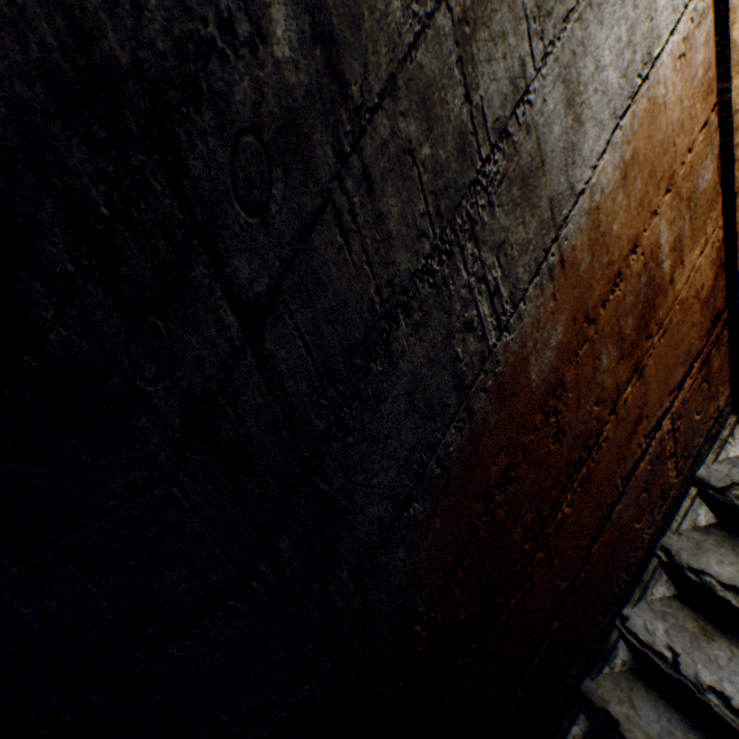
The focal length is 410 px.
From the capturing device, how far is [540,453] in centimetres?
120

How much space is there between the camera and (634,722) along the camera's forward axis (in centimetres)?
141

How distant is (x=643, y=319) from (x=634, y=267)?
0.17 meters

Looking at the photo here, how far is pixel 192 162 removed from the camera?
0.64 m

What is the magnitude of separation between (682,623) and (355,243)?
67.8 inches

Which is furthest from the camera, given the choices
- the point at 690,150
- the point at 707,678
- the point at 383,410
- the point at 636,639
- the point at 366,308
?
the point at 636,639

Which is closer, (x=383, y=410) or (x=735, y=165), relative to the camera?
(x=383, y=410)

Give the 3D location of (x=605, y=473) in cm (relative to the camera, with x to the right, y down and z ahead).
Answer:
(77, 34, 134)

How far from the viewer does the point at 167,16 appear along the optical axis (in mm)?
547

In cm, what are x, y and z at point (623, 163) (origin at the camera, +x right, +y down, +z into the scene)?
(68, -55, 107)

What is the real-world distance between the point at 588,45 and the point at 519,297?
1.99 ft

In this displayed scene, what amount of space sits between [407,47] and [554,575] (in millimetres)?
1509

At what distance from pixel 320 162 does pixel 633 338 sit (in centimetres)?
106

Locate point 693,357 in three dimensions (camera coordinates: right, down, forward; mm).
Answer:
(1108, -40, 1381)

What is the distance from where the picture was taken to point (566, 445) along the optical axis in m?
1.23

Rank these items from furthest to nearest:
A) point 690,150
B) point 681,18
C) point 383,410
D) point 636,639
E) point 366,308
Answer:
1. point 636,639
2. point 690,150
3. point 681,18
4. point 383,410
5. point 366,308

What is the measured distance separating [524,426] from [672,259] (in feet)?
2.31

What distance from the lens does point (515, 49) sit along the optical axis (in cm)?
88

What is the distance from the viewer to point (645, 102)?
105 centimetres

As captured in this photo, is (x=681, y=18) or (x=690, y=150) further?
(x=690, y=150)

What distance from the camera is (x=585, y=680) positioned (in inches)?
61.4

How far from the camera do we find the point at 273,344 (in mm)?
822
